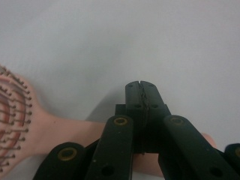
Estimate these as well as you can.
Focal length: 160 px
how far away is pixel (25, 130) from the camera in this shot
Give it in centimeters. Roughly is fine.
11
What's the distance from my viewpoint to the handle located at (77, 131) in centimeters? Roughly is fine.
9
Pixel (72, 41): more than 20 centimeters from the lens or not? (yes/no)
No
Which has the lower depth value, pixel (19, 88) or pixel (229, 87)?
pixel (19, 88)
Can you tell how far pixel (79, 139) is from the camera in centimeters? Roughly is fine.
9
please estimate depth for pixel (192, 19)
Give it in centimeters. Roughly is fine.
15
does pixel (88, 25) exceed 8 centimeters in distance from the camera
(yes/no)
Yes
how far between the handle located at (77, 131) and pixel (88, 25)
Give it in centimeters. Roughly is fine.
9
